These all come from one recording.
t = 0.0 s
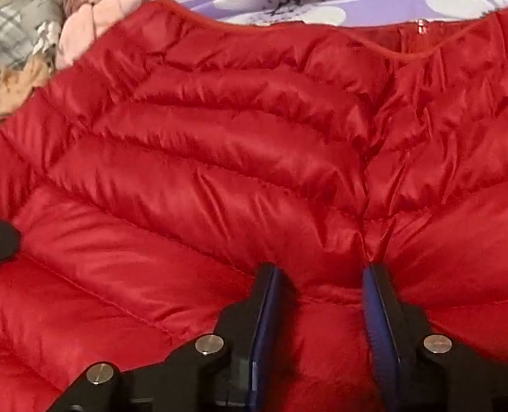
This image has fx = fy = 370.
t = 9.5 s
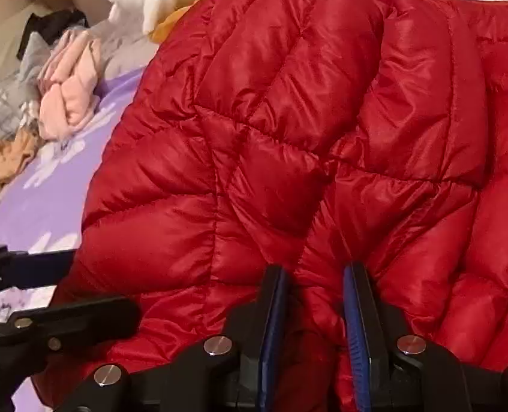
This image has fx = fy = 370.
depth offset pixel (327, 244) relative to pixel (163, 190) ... -2.0 centimetres.
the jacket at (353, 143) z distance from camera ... 11.3 centimetres.
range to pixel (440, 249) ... 10.1 centimetres.
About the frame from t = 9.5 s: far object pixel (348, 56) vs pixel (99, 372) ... Pixel (348, 56).
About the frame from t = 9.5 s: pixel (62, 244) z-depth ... 38.1 centimetres.
